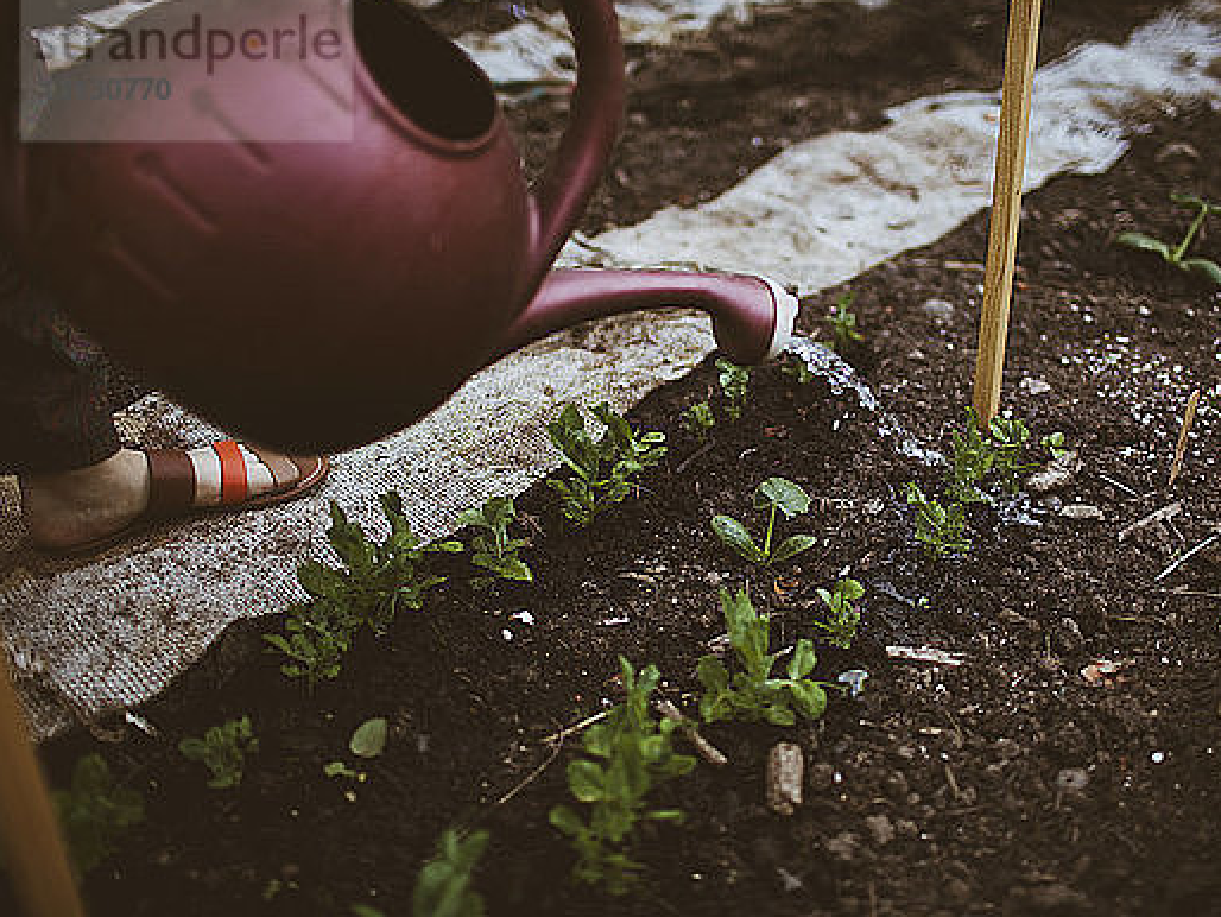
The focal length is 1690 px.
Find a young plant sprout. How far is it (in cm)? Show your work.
Position in the image: (621, 782)
Edge pixels: (595, 882), (652, 663)
Span in pixels = sqrt((652 - 595)^2 + (882 - 663)^2) = 226 px
Real span ≈ 12.7 cm
Distance from the camera = focal length * real span / span in pixels = 1690 * 12.7 / 226 = 95.0 cm
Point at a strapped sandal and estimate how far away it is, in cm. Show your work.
Position in the image: (212, 485)
Edge pixels: (43, 549), (324, 457)
Span in pixels = sqrt((324 - 43)^2 + (549 - 457)^2) = 296 px
Real span ≈ 21.2 cm
Distance from the camera = focal length * real span / span in pixels = 1690 * 21.2 / 296 = 121.0 cm
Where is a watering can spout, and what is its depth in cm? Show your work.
Position in the image: (630, 291)
Edge pixels: (530, 302), (796, 312)
Span in pixels = sqrt((796 - 530)^2 + (312 - 302)^2) = 266 px
Real span ≈ 15.8 cm
Distance from the camera = focal length * real span / span in pixels = 1690 * 15.8 / 266 = 100.4 cm
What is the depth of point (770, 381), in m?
1.368
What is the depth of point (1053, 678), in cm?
110.9
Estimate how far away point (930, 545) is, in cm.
118.2
